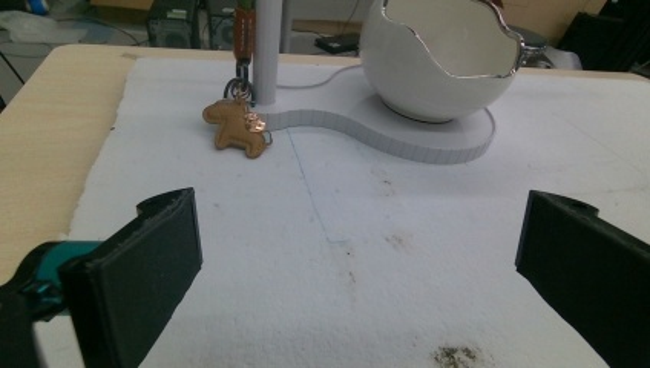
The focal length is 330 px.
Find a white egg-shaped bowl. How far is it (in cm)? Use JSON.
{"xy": [436, 69], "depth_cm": 24.1}
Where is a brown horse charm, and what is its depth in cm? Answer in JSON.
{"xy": [238, 129], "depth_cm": 25.1}
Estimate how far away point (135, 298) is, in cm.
6.2
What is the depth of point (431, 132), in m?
0.290
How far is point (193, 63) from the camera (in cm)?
34.7
